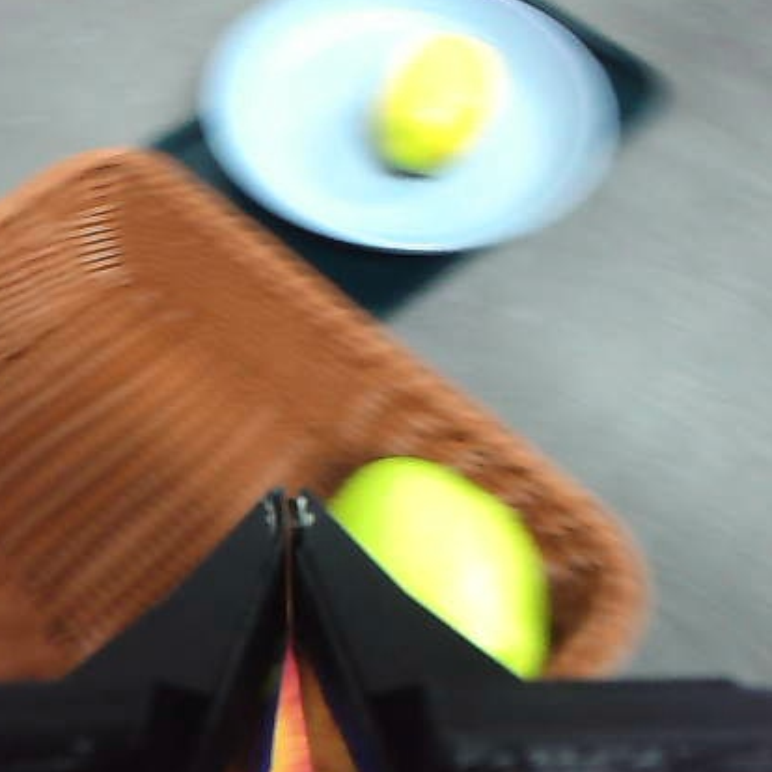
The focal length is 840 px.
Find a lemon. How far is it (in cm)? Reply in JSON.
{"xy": [446, 90], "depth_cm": 40.5}
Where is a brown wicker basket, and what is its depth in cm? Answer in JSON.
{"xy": [32, 422], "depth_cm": 37.2}
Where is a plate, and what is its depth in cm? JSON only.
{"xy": [297, 71], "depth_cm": 48.7}
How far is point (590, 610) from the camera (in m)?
0.28
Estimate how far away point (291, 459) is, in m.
0.36
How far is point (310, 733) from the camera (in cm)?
10.7
